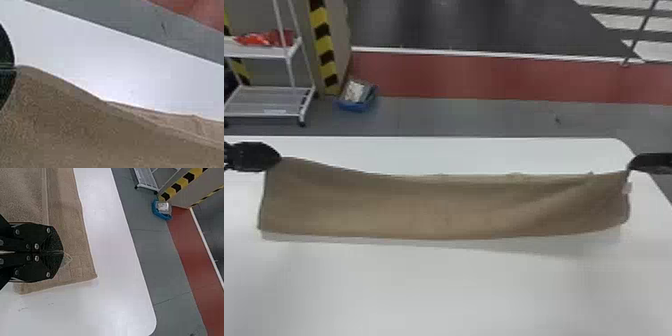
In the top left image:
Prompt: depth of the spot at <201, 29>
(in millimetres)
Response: About 2721mm.

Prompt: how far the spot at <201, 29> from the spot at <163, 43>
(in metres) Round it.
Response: About 0.72m.

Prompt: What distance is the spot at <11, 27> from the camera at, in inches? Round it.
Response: About 15in.

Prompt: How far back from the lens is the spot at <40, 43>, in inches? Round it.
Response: About 16in.

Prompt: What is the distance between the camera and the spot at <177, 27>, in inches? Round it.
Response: About 97in.

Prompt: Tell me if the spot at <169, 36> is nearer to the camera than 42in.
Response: No.

